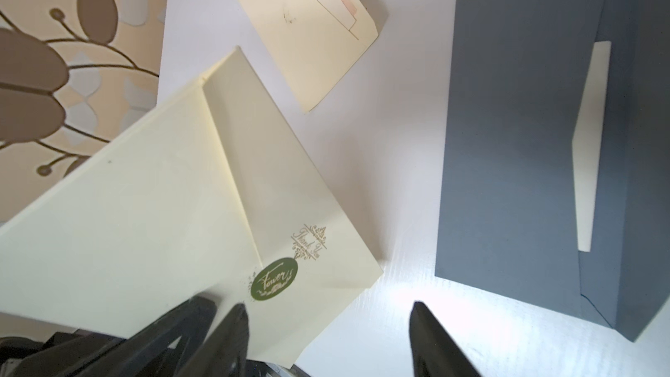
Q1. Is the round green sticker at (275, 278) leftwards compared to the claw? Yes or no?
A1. Yes

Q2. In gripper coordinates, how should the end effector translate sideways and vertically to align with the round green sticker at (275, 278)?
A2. To center the round green sticker at (275, 278) on the tool axis, the gripper moves 3.1 centimetres left and 4.7 centimetres down.

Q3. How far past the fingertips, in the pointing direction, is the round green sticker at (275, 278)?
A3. The gripper's remaining advance to be level with the round green sticker at (275, 278) is 6.0 centimetres.

